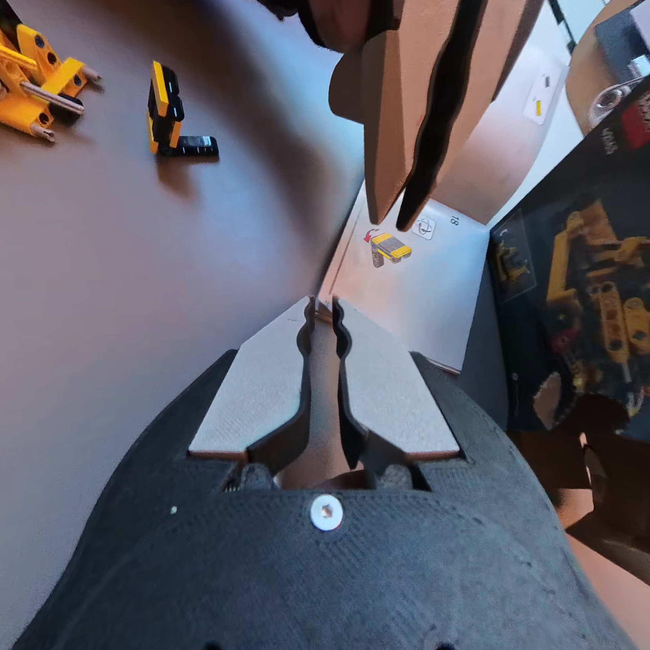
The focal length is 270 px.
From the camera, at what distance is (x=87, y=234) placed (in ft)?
0.467

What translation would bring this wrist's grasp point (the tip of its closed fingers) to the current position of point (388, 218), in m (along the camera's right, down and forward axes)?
(0.044, -0.058, 0.033)

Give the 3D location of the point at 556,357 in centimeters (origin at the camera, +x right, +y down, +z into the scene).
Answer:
(12.0, 1.7, 14.1)

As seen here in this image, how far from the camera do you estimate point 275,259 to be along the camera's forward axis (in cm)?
16.4

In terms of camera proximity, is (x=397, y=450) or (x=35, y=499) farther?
(x=35, y=499)

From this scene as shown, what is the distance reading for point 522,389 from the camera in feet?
0.536

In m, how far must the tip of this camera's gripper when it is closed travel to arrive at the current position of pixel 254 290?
0.041

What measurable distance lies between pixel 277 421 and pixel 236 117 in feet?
0.671

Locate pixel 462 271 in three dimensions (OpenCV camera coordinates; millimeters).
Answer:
(97, -38, 191)

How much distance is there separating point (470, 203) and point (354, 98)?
0.121 m

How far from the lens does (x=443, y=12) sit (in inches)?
3.72

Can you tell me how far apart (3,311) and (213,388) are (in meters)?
0.125

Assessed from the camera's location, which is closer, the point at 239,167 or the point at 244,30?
the point at 239,167

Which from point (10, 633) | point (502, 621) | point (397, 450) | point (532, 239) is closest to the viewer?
point (502, 621)

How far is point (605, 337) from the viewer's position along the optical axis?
0.386 feet

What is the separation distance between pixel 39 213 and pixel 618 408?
27.8cm

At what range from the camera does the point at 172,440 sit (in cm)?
6.6

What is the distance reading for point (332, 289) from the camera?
16.4 cm

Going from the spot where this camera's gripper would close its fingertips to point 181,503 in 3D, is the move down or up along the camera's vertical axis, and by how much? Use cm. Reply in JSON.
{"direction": "down", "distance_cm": 5.0}

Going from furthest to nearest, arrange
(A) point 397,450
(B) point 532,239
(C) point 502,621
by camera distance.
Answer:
1. (B) point 532,239
2. (A) point 397,450
3. (C) point 502,621

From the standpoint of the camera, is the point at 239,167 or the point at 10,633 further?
the point at 239,167

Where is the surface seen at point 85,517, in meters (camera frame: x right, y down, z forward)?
(-0.100, 0.080, 0.114)

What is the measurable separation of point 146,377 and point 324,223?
13.4cm

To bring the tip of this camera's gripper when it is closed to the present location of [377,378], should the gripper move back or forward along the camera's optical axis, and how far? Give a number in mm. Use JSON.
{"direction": "back", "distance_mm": 68}

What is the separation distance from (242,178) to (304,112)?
0.077 m

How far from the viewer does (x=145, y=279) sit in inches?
5.65

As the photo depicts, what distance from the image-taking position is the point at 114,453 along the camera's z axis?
122 mm
